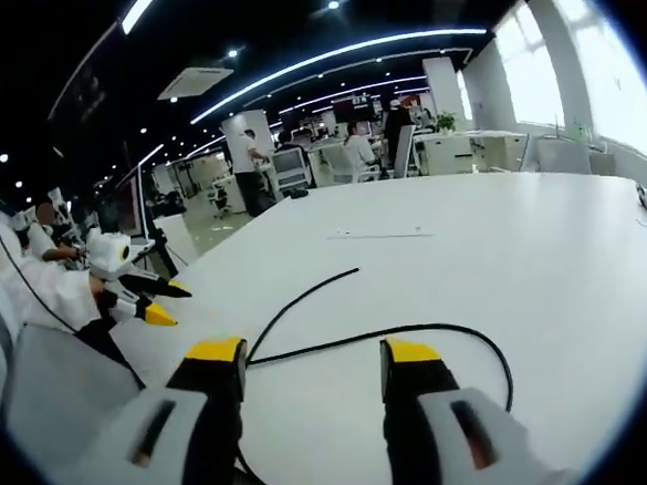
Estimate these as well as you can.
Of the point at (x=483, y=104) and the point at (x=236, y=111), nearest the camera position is the point at (x=483, y=104).
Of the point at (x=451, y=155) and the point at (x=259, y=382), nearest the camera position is the point at (x=259, y=382).
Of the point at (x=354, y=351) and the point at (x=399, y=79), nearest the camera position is the point at (x=354, y=351).
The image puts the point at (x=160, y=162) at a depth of 15.7 feet.
